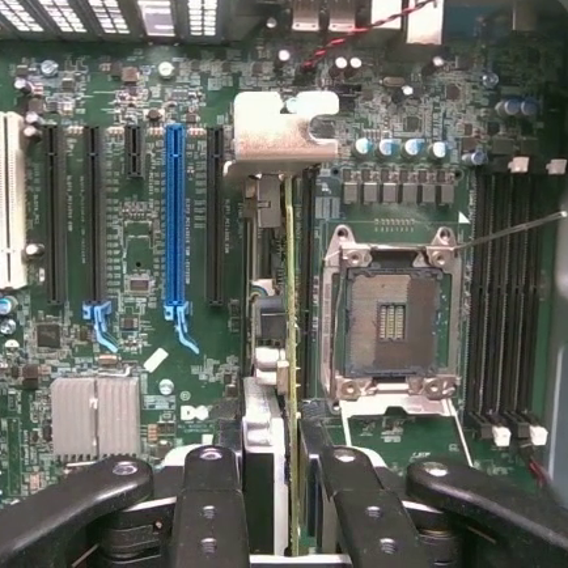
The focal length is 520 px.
- Compared with panning left, does panning the camera right carry less or more chance of the green motherboard at pixel (134,267) blocking the middle of the view?
- less
- If the green motherboard at pixel (134,267) were pushed sideways toward the image's middle, would it go right or left?
- right
- Suppose a robot drags the processor socket a little to the right. Relative to the image, is that toward the centre or away from the centre?
- away from the centre
- If the processor socket were pushed to the left in the image, would it end up nearer the photo's centre?
- yes
